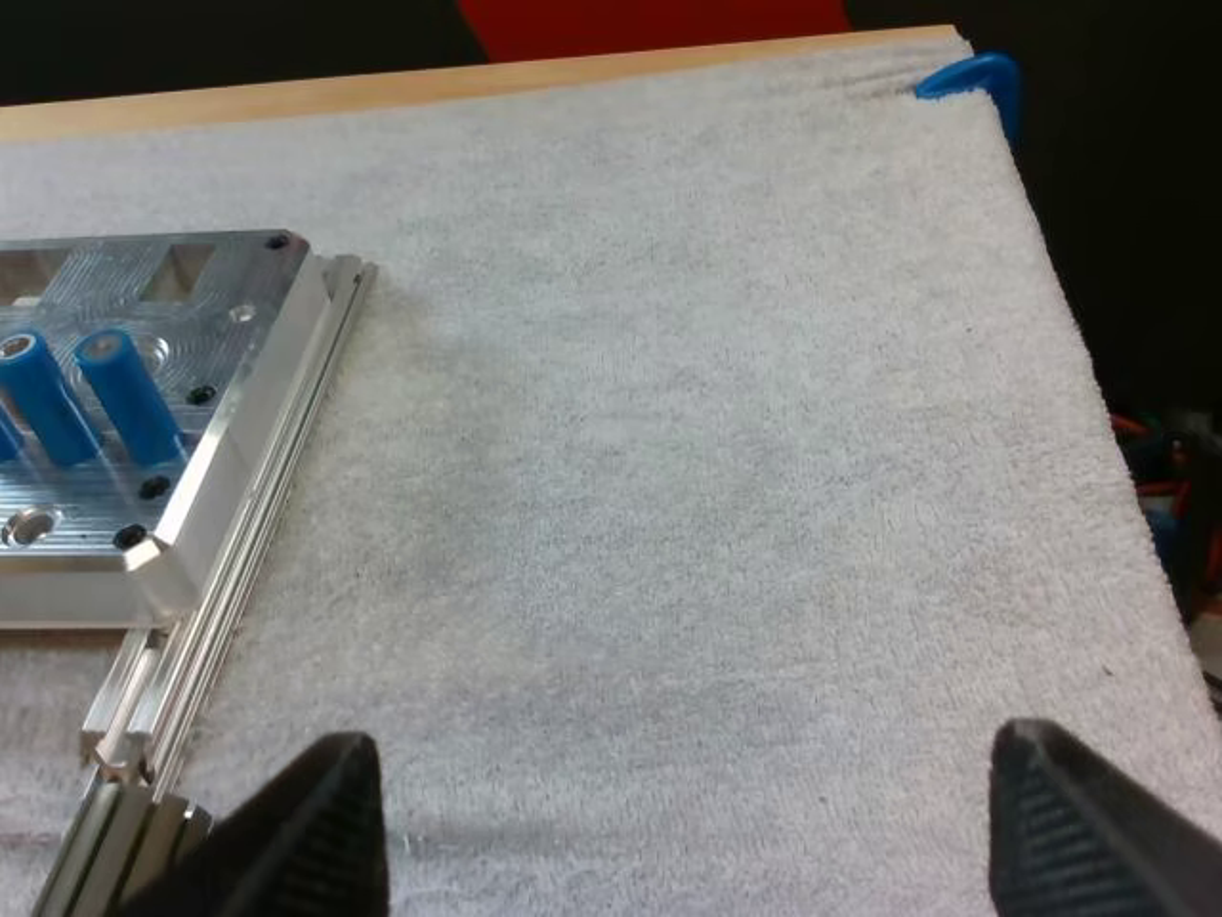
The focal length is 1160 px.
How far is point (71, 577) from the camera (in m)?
0.388
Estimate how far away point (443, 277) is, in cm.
56.3
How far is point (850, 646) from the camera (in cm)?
39.5
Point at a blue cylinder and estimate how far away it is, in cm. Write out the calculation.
Position in the image: (107, 358)
Edge pixels: (94, 333), (162, 459)
Size in pixels = √((162 - 94)² + (459 - 333)²) = 143 px
True size ≈ 4.7 cm
Distance from the camera = focal length · true size / size in pixels = 1160 · 4.7 / 143 = 38.1 cm
